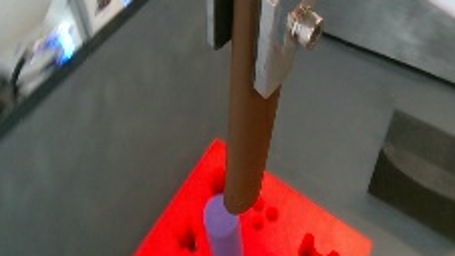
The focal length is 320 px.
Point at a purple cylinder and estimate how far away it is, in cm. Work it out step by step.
Position in the image: (224, 230)
Endpoints: (212, 247), (241, 240)
Span in pixels = √((241 − 212)² + (247 − 240)²) = 30 px
Actual span ≈ 2.8 cm
Depth = focal length × actual span / span in pixels = 320 × 2.8 / 30 = 29.9 cm
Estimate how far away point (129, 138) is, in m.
0.427
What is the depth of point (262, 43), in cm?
12.4
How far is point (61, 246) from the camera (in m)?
0.368
